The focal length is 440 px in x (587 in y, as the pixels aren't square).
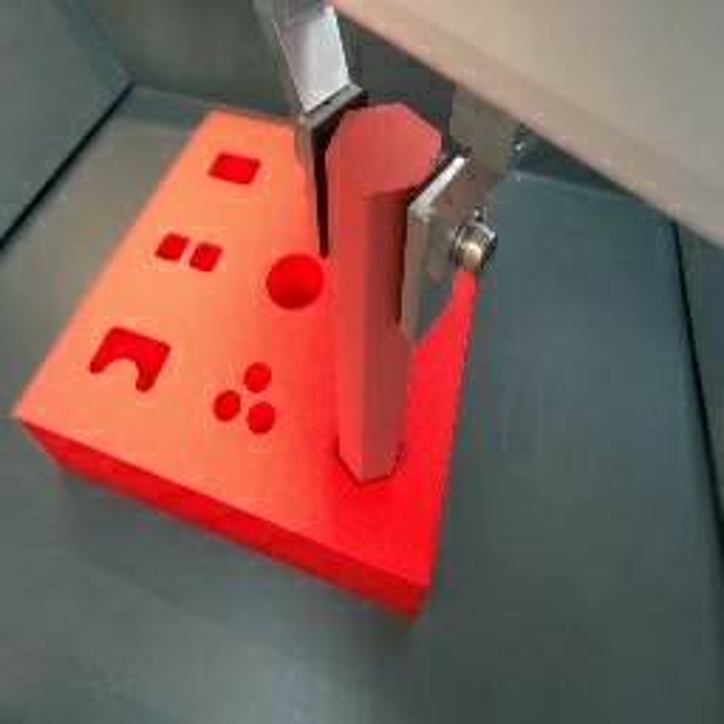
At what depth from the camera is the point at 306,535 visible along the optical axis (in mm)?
205

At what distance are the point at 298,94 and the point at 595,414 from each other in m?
0.254

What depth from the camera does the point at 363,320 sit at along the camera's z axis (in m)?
0.141

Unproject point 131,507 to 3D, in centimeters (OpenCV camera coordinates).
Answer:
(-13.3, 6.5, 26.1)

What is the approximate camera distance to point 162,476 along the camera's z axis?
0.718 feet

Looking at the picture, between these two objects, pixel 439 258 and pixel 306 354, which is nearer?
pixel 439 258

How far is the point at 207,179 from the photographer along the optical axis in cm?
31.8

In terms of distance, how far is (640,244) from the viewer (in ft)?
1.176

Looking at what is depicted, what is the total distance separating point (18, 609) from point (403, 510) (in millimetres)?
211

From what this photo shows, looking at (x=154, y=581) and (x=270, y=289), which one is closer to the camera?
(x=154, y=581)

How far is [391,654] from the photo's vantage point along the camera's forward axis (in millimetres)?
227

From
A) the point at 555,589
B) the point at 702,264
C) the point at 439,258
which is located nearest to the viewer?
the point at 439,258

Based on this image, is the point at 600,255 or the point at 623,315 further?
the point at 600,255

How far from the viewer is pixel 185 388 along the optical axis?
0.789 feet

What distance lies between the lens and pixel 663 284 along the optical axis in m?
0.340

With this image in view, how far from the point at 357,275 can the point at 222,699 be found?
182 mm

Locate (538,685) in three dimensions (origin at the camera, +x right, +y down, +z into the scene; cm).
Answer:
(9.3, 12.3, 22.1)

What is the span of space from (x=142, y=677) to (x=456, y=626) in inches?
6.41

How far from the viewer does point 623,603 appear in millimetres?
237

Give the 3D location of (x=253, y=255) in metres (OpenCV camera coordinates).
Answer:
(-0.065, -0.051, 0.285)

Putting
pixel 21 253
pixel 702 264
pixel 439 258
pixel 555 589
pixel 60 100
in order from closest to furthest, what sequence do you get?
pixel 439 258, pixel 555 589, pixel 702 264, pixel 21 253, pixel 60 100

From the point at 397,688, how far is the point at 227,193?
0.257m

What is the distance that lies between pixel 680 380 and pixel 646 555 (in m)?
0.107
